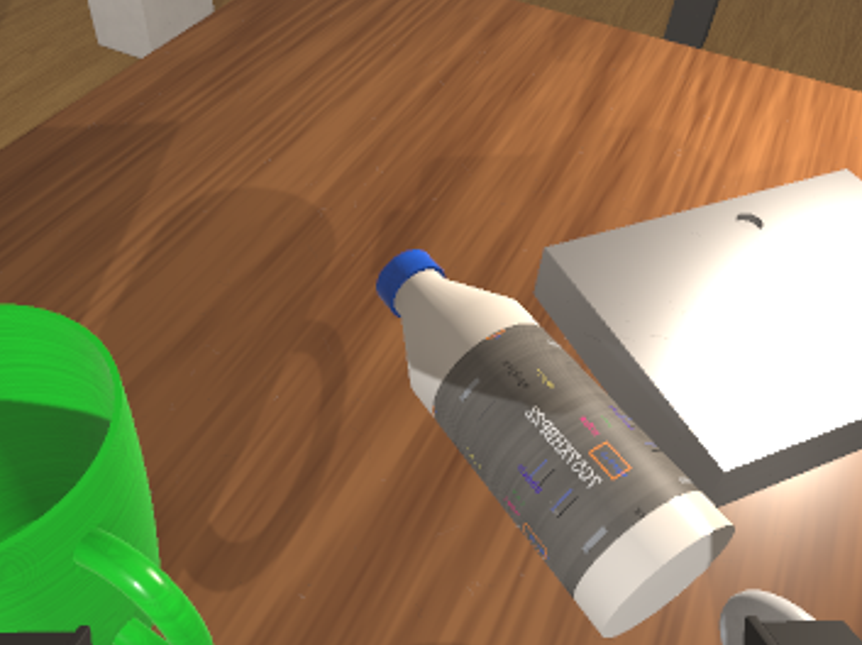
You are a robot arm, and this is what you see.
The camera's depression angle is 46°.
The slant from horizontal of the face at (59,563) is 88°.
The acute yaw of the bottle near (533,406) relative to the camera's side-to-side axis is 57°.
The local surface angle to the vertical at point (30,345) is 1°.
